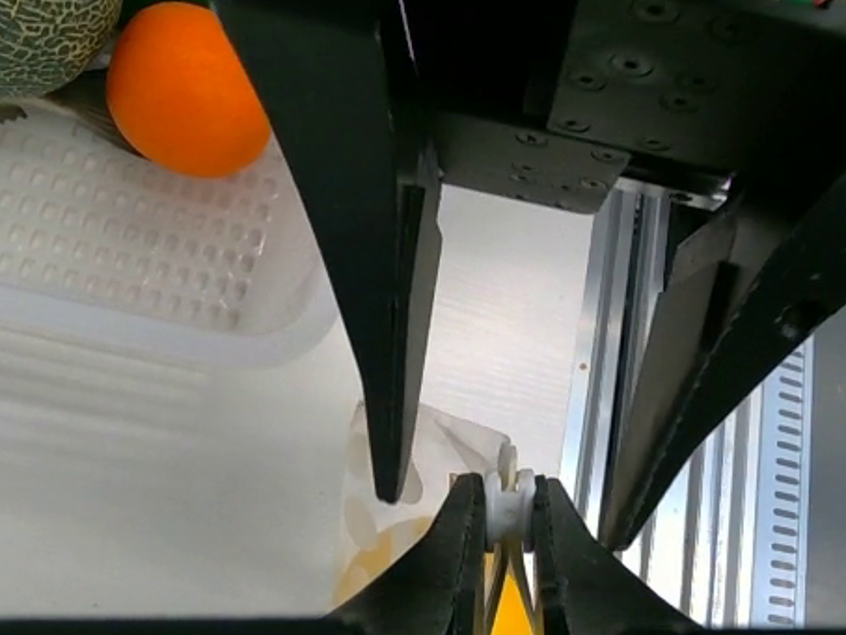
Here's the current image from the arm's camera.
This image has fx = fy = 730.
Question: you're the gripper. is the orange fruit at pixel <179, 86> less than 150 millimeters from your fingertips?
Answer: no

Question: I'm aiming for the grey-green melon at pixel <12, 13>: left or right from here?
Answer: left

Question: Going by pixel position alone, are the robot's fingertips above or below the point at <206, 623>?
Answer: above

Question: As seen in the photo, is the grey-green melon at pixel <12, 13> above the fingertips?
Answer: yes

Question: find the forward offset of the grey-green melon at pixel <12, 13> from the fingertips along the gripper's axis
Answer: 0.206 meters

